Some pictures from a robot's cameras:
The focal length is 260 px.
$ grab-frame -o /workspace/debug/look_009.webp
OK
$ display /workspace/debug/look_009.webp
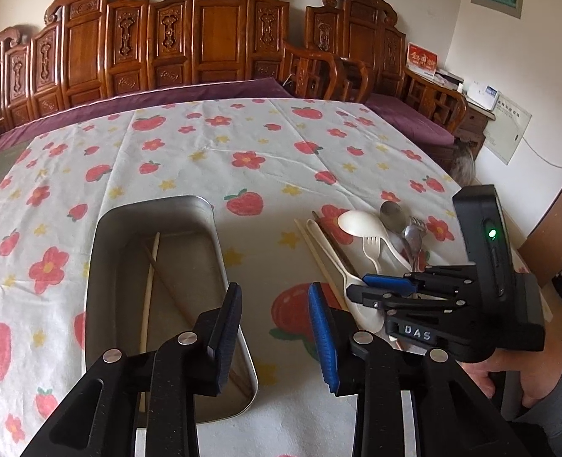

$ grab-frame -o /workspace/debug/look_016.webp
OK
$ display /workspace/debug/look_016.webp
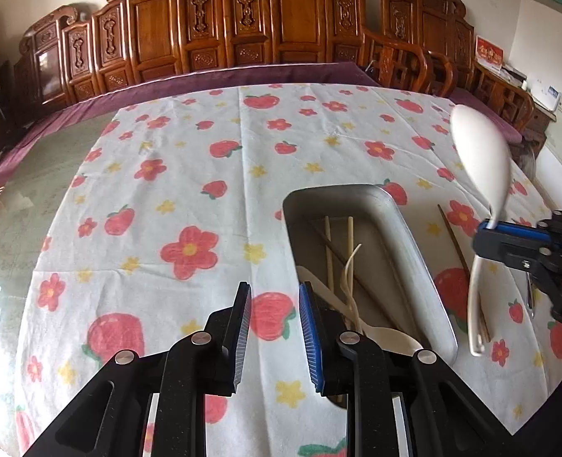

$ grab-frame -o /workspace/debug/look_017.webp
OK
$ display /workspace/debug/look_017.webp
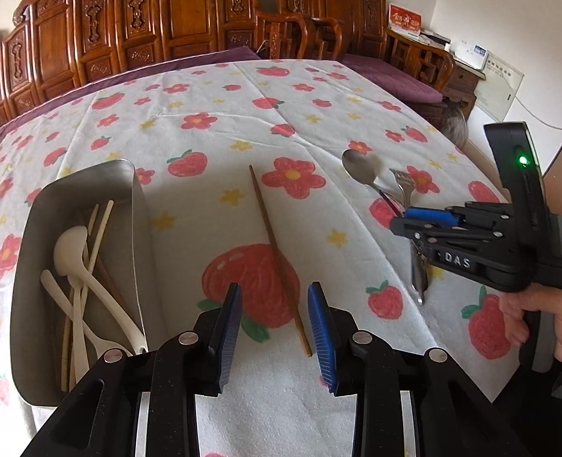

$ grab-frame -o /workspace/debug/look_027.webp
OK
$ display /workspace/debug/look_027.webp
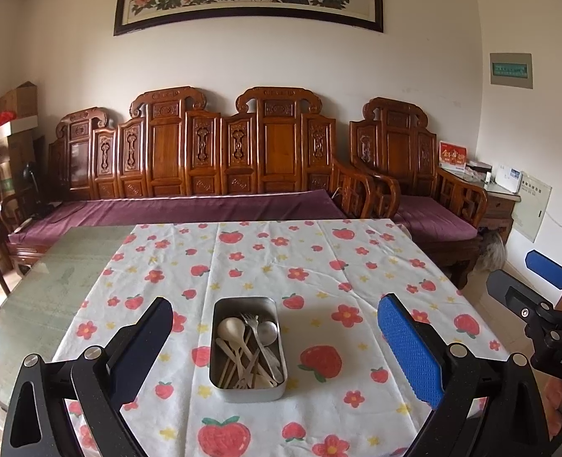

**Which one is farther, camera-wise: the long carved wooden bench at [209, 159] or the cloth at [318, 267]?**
the long carved wooden bench

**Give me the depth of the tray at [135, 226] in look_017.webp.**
~16.1cm

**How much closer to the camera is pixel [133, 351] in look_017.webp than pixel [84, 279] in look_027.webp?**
41.7cm

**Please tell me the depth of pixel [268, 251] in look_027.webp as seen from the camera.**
~75.5cm

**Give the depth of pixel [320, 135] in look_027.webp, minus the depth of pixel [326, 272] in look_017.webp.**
127.1cm

